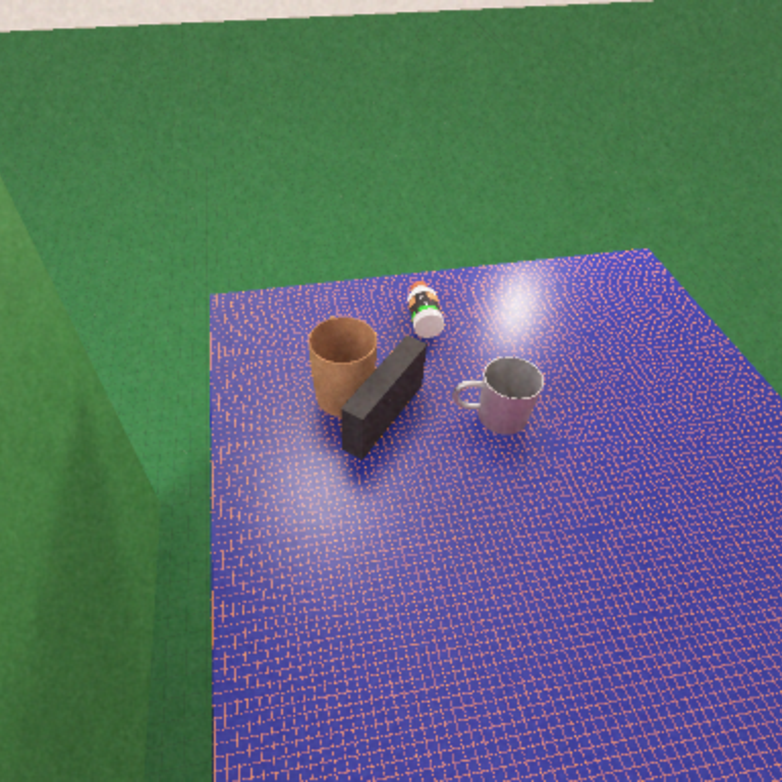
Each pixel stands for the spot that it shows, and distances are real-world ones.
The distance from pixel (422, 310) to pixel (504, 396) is 9 inches.
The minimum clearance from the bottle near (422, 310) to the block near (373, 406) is 4 inches.
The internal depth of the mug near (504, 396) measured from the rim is 3 inches.
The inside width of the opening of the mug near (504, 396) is 3 inches.
